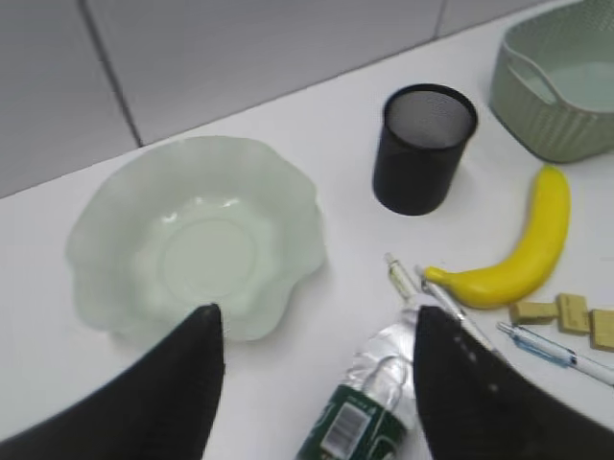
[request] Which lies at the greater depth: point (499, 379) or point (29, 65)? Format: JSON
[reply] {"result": "point (29, 65)"}
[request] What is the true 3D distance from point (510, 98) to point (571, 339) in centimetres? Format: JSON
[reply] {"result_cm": 26.0}
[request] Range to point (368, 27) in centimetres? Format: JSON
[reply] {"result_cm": 56.7}
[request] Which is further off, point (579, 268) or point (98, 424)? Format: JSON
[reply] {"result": "point (579, 268)"}
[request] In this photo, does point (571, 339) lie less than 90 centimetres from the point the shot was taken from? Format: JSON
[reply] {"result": true}
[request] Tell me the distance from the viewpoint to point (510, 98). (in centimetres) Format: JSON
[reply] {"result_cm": 51.6}
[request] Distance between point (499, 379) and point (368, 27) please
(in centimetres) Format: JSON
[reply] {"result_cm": 54.7}
